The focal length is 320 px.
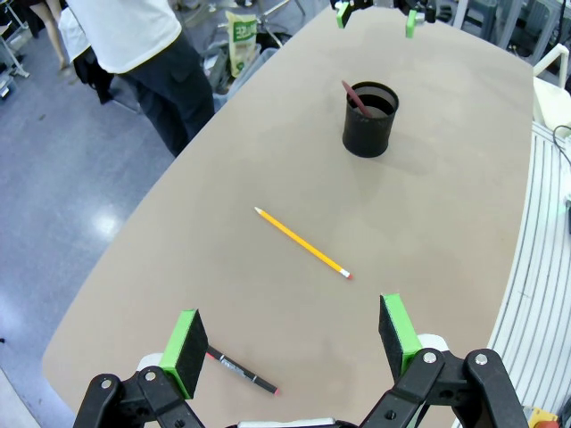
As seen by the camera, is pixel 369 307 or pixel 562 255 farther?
pixel 562 255

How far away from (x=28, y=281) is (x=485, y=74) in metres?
2.361

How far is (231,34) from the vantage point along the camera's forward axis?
1634 mm

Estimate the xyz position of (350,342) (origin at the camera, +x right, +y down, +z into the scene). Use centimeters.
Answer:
(8.5, 16.4, 41.1)

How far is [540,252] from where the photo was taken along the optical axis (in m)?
0.564

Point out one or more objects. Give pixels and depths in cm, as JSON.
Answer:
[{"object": "pencil", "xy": [303, 242], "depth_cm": 47.4}]

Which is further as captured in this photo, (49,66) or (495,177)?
(49,66)

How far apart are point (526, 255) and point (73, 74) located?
3.455m

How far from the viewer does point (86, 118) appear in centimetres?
204.0

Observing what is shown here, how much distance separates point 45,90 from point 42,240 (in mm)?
1772

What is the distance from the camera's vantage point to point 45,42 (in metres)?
2.946

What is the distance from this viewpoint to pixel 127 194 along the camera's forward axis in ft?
5.552

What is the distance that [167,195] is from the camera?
1.759 ft

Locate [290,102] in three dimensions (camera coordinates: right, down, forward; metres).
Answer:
(0.005, -0.232, 0.605)

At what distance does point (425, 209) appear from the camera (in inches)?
19.10

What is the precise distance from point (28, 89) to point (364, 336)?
382.8 centimetres

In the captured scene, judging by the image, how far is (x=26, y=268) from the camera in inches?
60.89

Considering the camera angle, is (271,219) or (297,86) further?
(297,86)
